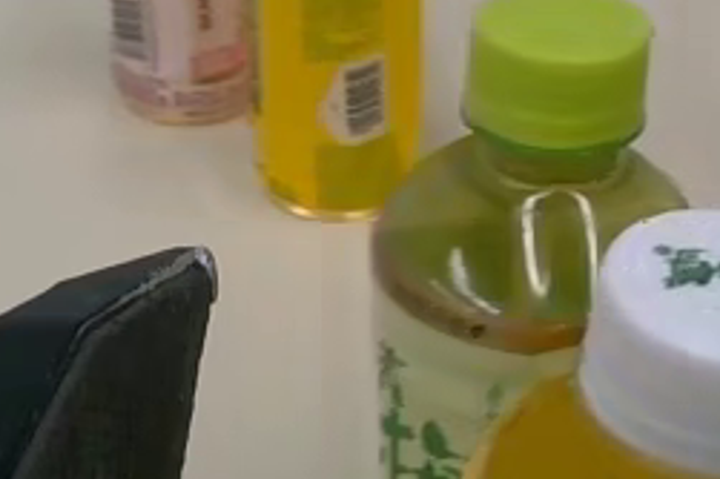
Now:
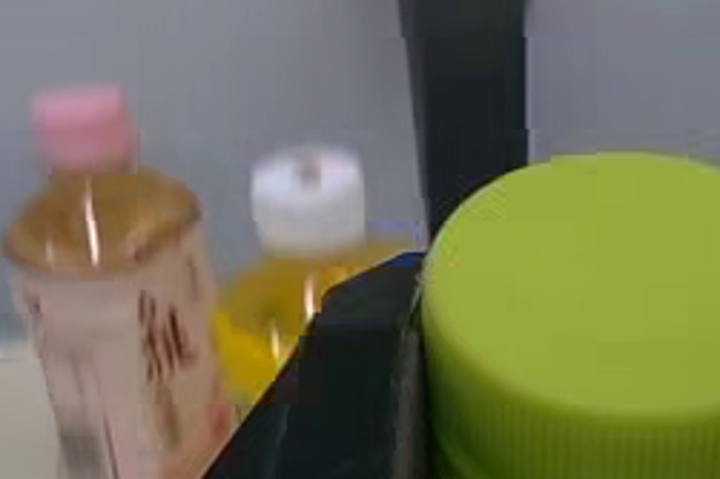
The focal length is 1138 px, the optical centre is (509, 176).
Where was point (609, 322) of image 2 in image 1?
moved
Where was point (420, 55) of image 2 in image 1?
out of view
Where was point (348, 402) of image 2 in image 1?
on the gripper
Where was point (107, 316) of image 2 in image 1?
out of view
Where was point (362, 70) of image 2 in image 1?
out of view
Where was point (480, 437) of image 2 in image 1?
on the gripper
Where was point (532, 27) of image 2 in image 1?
out of view
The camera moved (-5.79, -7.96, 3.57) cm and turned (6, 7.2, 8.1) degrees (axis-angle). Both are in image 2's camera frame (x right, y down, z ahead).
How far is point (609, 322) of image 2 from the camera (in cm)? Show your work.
In image 1: it moved, so can't triangulate
Depth ~ 7.8 cm
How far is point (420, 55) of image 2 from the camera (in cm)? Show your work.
In image 1: out of view, so can't triangulate
Depth ~ 65.6 cm
